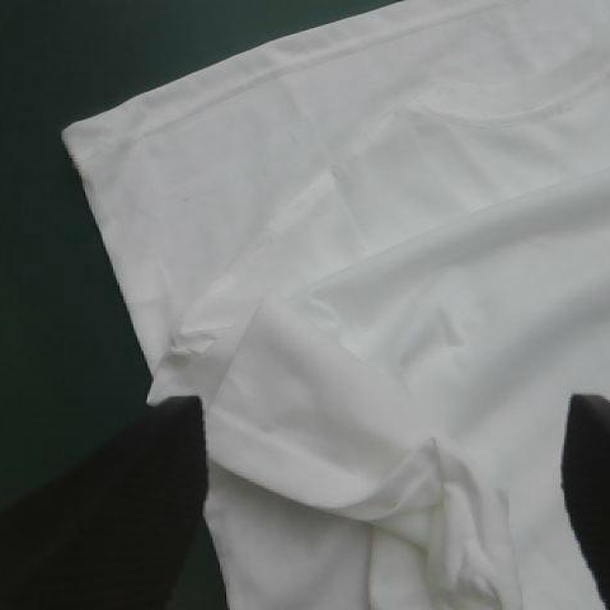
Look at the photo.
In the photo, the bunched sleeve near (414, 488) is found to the right of the gripper.
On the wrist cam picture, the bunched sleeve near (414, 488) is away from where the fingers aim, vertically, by 5.0 inches down.
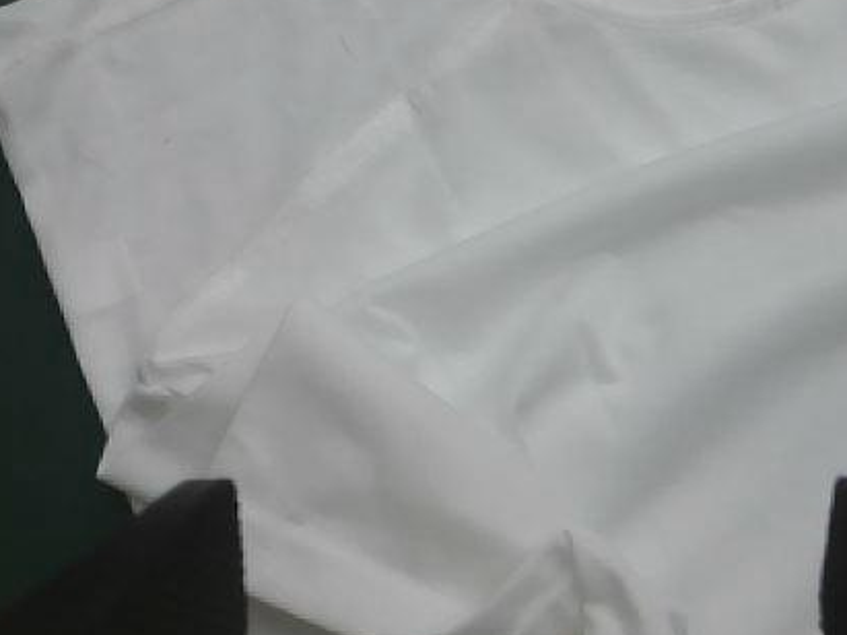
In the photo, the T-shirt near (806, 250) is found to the right of the gripper.
